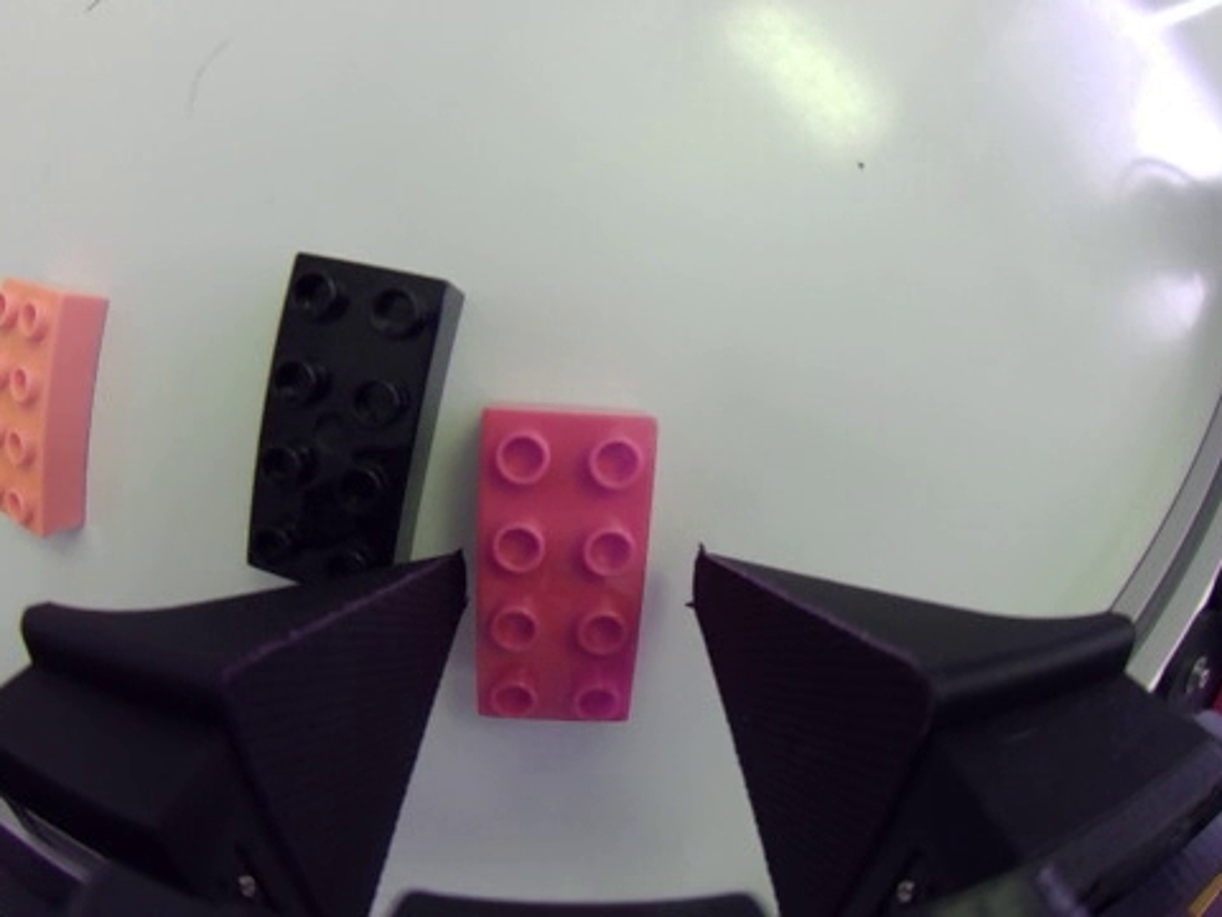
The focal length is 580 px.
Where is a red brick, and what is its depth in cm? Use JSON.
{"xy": [568, 510], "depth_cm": 11.5}
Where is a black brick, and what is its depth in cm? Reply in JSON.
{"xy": [352, 416], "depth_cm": 9.7}
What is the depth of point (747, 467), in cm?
12.2
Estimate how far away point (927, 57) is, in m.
0.11
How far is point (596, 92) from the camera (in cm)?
11.3
